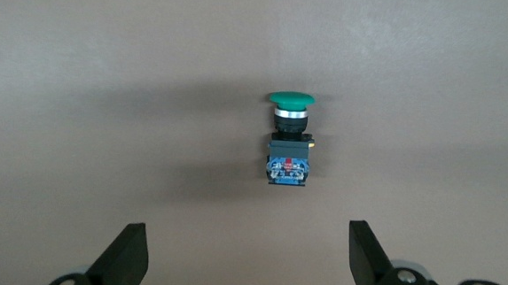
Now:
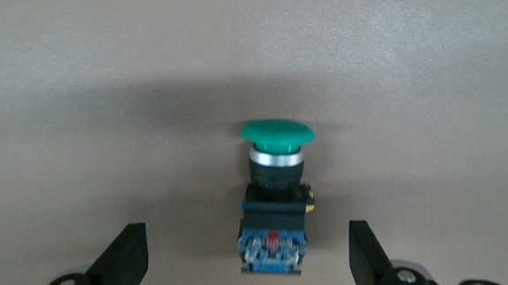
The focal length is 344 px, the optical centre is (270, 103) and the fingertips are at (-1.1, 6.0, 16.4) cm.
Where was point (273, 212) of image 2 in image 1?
[288, 147]
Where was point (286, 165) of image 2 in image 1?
[297, 117]
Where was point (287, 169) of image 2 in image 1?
[298, 120]
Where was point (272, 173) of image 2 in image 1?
[288, 122]
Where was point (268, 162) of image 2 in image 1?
[286, 115]
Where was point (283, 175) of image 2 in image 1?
[295, 124]
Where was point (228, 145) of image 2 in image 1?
[260, 107]
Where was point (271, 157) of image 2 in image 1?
[288, 112]
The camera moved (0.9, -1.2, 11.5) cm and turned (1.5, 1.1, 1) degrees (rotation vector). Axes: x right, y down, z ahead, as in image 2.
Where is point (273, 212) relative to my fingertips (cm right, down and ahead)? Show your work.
Match in image 1: (288, 147)
Lens distortion: small
With the camera's turn undone = (288, 147) rotated by (-1.5, -1.1, -1) degrees = (282, 156)
Shift in y = 156 - 212 = -56 px
Pixels from centre = 156 - 103 = 53 px
Depth = (focal length * move down - pixels from centre * move ahead) / shift = (344 * (-1.2) - 53 * 11.5) / (-56) = (-412.8 - 609.5) / (-56) = -1022.3 / (-56) = 18.3 cm
Right of the camera = (x - centre x) * depth / focal length = (273 - 270) * 18.3 / 344 = 0.2 cm
Down from the camera = (y - centre y) * depth / focal length = (212 - 103) * 18.3 / 344 = 5.8 cm
From the fingertips = (right, down, depth) - fingertips = (0.2, 5.8, 18.3) - (-1.1, 6.0, 16.4) = (1.3, -0.2, 1.9) cm
Would closing now pinch that exact spot? no
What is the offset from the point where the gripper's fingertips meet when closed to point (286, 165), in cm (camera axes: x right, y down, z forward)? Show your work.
Match in image 1: (297, 117)
Lens distortion: small
With the camera's turn undone = (297, 117) rotated by (-1.5, -1.1, -1) degrees = (291, 126)
Shift in y = 126 - 165 = -39 px
Pixels from centre = 126 - 103 = 23 px
Depth = (focal length * move down - pixels from centre * move ahead) / shift = (344 * (-1.2) - 23 * 11.5) / (-39) = (-412.8 - 264.5) / (-39) = -677.3 / (-39) = 17.4 cm
Right of the camera = (x - centre x) * depth / focal length = (286 - 270) * 17.4 / 344 = 0.8 cm
Down from the camera = (y - centre y) * depth / focal length = (165 - 103) * 17.4 / 344 = 3.1 cm
From the fingertips = (right, down, depth) - fingertips = (0.8, 3.1, 17.4) - (-1.1, 6.0, 16.4) = (1.9, -2.9, 1.0) cm
Would closing now pinch that exact spot? no
